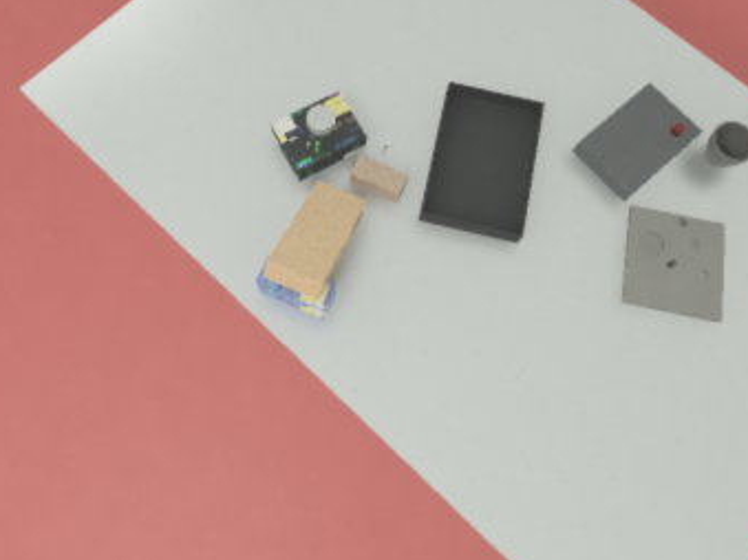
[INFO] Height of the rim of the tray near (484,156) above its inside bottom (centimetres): 3.3
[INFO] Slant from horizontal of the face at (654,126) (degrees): 0
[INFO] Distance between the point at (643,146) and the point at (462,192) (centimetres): 30.9
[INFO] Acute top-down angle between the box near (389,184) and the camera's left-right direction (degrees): 25
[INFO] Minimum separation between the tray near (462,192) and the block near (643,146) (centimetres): 6.5
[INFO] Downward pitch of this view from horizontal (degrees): 75
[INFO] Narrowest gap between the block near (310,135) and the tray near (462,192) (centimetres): 11.0
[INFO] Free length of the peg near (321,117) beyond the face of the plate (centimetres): 1.9
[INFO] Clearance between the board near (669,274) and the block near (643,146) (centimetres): 1.2
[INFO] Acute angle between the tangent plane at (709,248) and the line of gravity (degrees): 89
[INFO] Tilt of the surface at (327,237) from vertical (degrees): 63
